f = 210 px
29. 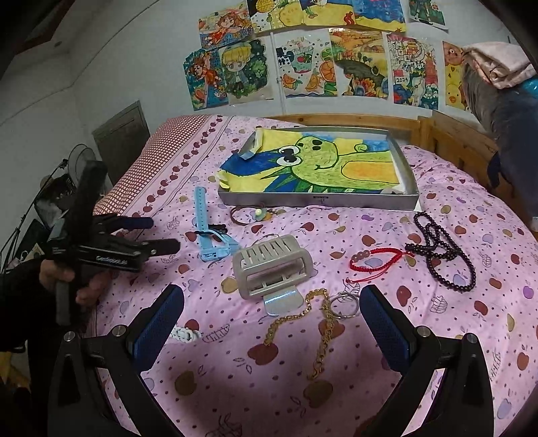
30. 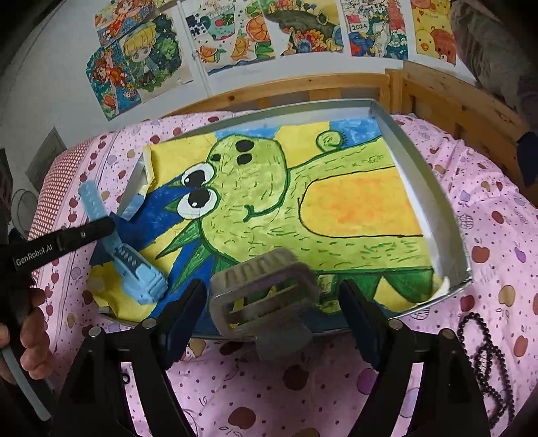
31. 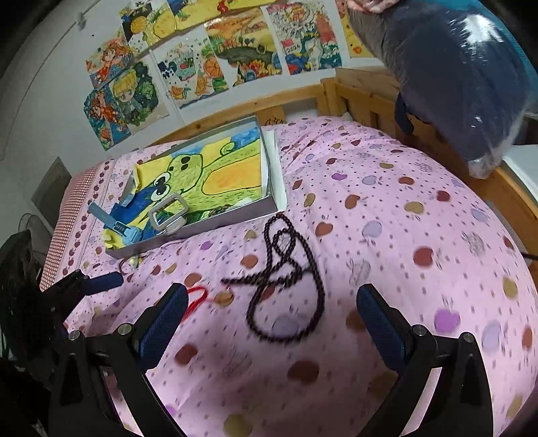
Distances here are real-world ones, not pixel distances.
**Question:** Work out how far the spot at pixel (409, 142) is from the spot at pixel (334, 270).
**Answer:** Measured point to point, the spot at pixel (409, 142) and the spot at pixel (334, 270) are 12.9 inches apart.

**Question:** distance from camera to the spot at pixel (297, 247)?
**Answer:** The spot at pixel (297, 247) lies at roughly 7.9 inches from the camera.

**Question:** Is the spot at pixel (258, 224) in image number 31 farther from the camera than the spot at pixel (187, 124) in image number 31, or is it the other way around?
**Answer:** Of the spot at pixel (258, 224) in image number 31 and the spot at pixel (187, 124) in image number 31, the one sitting further away is the spot at pixel (187, 124) in image number 31.

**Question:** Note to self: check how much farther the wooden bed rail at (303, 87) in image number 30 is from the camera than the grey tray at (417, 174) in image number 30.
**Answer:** The wooden bed rail at (303, 87) in image number 30 is farther from the camera than the grey tray at (417, 174) in image number 30 by 16.9 inches.

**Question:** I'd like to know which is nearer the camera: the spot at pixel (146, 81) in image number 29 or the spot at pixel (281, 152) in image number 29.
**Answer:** From the camera's viewpoint, the closer of the spot at pixel (146, 81) in image number 29 and the spot at pixel (281, 152) in image number 29 is the spot at pixel (281, 152) in image number 29.

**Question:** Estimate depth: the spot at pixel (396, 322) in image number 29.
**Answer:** The depth at the spot at pixel (396, 322) in image number 29 is 2.7 inches.

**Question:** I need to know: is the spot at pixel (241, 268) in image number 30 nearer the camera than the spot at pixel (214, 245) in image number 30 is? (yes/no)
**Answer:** yes

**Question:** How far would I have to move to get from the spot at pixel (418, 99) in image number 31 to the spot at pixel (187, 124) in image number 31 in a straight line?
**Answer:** The distance of the spot at pixel (418, 99) in image number 31 from the spot at pixel (187, 124) in image number 31 is about 38.5 inches.

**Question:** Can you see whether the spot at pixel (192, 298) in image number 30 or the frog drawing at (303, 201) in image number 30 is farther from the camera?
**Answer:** Given the spot at pixel (192, 298) in image number 30 and the frog drawing at (303, 201) in image number 30, the farther one from the lens is the frog drawing at (303, 201) in image number 30.

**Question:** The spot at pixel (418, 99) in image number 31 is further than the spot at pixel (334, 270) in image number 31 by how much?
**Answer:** From the viewpoint, the spot at pixel (418, 99) in image number 31 is farther than the spot at pixel (334, 270) in image number 31 by approximately 1.8 inches.

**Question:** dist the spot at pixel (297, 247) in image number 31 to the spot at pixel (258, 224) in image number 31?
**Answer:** The distance from the spot at pixel (297, 247) in image number 31 to the spot at pixel (258, 224) in image number 31 is 2.9 inches.

